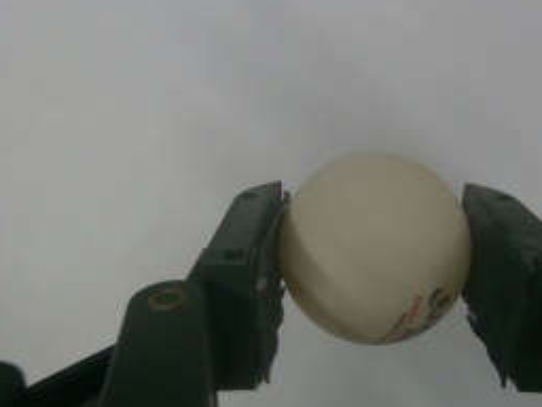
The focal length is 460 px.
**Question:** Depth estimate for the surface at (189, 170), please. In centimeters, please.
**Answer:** It's 21.6 cm away.

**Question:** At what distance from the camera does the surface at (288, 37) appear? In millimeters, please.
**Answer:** 229 mm or so.

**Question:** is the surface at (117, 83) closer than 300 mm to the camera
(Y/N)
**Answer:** Y

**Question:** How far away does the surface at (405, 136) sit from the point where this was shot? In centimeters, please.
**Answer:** 21.0 cm.

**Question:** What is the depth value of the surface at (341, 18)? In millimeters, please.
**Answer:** The depth is 229 mm.

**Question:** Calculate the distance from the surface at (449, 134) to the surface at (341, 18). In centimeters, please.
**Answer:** 8.1 cm or so.

